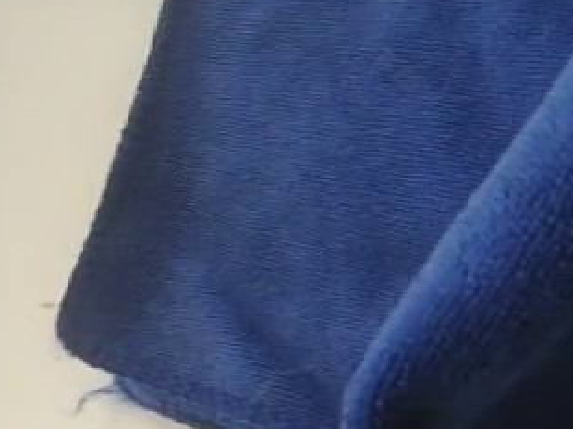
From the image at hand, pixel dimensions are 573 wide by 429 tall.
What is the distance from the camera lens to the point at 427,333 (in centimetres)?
12.0

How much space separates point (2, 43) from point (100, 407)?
135mm

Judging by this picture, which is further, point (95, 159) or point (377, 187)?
point (95, 159)

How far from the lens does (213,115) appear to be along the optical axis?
241mm

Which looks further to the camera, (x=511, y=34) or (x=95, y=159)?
(x=95, y=159)

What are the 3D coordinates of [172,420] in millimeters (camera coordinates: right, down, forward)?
(-31, 56, 247)

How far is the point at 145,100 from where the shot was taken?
0.254 metres

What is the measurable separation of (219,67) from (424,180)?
0.070 m

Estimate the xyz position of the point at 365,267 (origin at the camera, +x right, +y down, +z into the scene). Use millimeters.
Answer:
(18, 12, 205)

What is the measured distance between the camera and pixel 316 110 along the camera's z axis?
0.738 ft

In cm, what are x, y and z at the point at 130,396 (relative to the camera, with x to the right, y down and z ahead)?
(-4.3, 5.0, 25.4)

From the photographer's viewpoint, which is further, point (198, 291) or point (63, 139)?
point (63, 139)

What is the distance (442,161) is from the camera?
20.2 cm

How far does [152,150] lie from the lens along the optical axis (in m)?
0.249

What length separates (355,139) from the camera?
0.216m

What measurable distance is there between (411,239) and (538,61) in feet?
0.154

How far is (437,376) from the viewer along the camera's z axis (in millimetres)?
119

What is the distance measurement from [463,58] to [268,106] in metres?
0.053

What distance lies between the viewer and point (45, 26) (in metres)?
0.313

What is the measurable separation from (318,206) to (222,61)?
0.052 m

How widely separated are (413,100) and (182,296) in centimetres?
7.6
